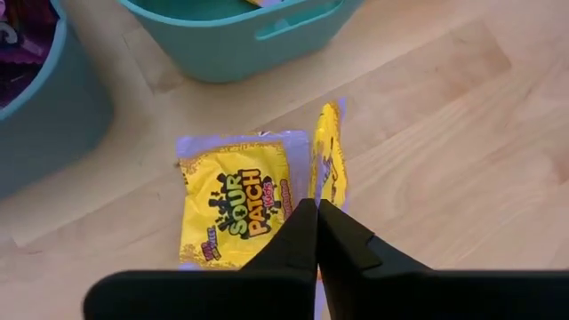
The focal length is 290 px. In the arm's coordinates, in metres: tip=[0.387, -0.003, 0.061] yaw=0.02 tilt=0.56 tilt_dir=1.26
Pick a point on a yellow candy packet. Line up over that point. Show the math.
Yellow candy packet: pixel (245, 172)
Where the gripper would land: (281, 213)
Error right in the image: about -0.023 m
Error up in the image: about 0.024 m
Image right, in the arm's axes = (cos(yaw), sin(yaw)) = (cos(0.02), sin(0.02)) = (1.000, 0.020)
Image up, in the arm's axes = (-sin(yaw), cos(yaw)) = (-0.020, 1.000)
Move = error right * image right + error up * image up = -0.023 * (1.000, 0.020) + 0.024 * (-0.020, 1.000) = (-0.023, 0.024) m
Goal = tip + move = (0.387, -0.003) + (-0.023, 0.024) = (0.364, 0.021) m
Length of the move = sqrt((-0.023)^2 + 0.024^2) = 0.033 m
Lined up to begin with (within 0.02 m)? 0.033 >= 0.02, so no
